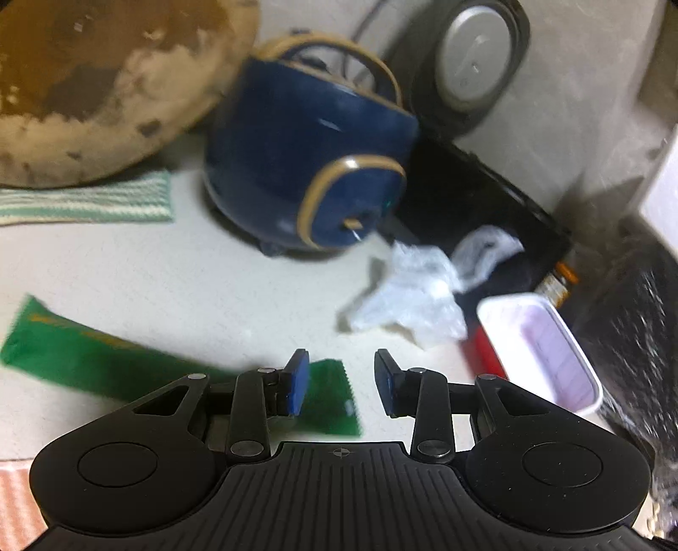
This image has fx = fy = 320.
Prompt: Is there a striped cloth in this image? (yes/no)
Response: Yes.

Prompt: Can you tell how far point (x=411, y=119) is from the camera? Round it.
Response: Looks like 11 inches.

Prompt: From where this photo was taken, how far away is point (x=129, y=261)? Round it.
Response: Around 9 inches.

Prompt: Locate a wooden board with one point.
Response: (x=106, y=85)

